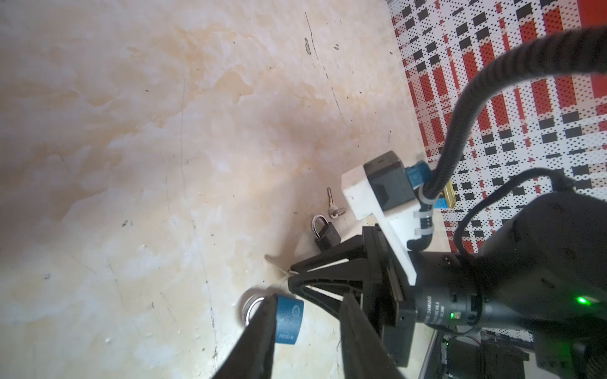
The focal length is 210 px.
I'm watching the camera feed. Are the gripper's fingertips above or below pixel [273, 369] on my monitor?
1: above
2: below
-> 1
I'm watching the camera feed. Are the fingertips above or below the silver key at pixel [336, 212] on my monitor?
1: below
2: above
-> 1
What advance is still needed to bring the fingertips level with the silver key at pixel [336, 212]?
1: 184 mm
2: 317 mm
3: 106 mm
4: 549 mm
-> 1
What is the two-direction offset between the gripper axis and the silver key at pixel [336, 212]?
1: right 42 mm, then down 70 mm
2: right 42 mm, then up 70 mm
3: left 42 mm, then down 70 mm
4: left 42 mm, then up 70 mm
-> 1
